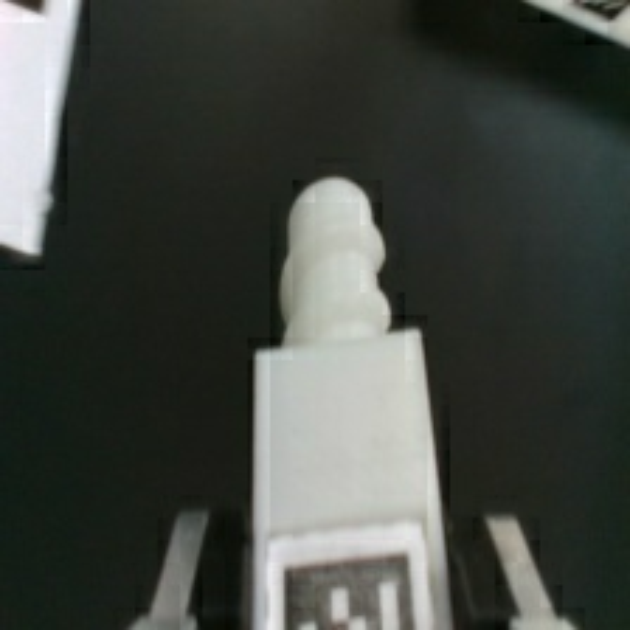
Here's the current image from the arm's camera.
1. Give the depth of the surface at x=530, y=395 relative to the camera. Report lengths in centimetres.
20.0 cm
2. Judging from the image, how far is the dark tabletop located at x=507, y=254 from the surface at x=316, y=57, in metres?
0.098 m
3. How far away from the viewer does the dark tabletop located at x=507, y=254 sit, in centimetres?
19.9 cm
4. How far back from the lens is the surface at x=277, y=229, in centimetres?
18.8 cm
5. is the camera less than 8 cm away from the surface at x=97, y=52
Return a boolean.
false
